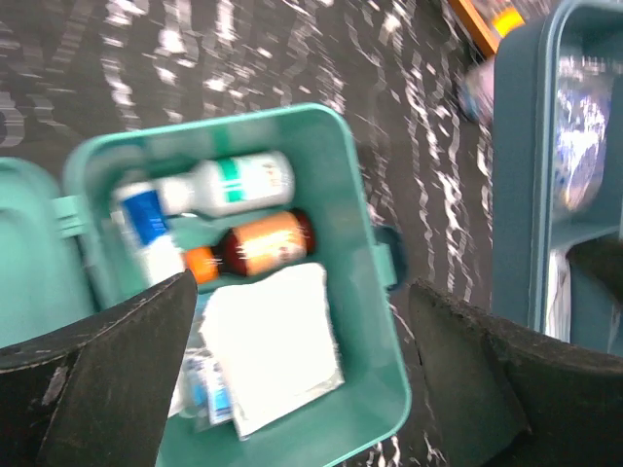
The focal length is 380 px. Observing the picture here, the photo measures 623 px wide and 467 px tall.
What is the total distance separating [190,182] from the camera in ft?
0.906

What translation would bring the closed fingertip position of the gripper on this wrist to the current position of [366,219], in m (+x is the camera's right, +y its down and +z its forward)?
(0.041, -0.029, 0.092)

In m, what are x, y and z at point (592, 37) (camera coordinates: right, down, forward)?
(0.147, -0.102, 0.193)

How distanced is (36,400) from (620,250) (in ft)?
0.831

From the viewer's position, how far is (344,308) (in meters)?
0.295

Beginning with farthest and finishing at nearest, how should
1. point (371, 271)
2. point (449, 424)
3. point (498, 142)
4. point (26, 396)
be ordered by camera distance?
1. point (371, 271)
2. point (498, 142)
3. point (449, 424)
4. point (26, 396)

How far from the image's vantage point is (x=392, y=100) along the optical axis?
0.393 metres

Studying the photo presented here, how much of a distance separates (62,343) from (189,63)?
11.69 inches

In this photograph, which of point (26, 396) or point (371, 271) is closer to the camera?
point (26, 396)

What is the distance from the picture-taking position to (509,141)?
180 mm

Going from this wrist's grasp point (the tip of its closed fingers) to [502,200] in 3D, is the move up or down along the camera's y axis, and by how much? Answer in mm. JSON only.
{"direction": "up", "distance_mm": 36}

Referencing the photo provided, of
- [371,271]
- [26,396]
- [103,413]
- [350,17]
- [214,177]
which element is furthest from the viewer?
[350,17]

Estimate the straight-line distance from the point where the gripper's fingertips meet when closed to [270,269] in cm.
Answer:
16.8

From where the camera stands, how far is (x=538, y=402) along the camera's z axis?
0.066 meters

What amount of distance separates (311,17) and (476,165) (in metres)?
0.241

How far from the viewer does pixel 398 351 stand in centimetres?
24.3

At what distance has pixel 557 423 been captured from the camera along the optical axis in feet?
0.202

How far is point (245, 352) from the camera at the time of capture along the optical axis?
0.841 ft

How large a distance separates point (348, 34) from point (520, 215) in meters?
0.281

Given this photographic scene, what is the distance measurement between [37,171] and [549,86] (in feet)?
1.054

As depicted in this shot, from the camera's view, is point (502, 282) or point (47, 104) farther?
point (47, 104)

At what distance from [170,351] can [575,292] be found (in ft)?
0.772

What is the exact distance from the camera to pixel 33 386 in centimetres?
6.2

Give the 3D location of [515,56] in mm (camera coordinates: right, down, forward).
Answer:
(96, -82, 172)

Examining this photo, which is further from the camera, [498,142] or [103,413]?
[498,142]

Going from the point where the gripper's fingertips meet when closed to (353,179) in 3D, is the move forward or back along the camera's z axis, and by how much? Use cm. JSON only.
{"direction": "forward", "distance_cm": 8.7}

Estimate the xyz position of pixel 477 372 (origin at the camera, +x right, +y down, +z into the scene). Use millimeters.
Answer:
(41, 32, 90)
